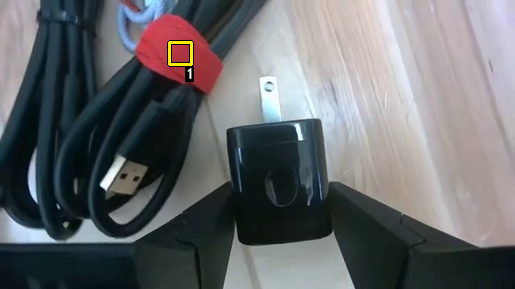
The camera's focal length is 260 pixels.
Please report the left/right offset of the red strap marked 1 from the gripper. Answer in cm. 3.8 centimetres to the left
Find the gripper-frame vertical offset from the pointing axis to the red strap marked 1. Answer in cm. 5.4 centimetres up
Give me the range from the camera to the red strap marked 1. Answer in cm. 8.9 centimetres
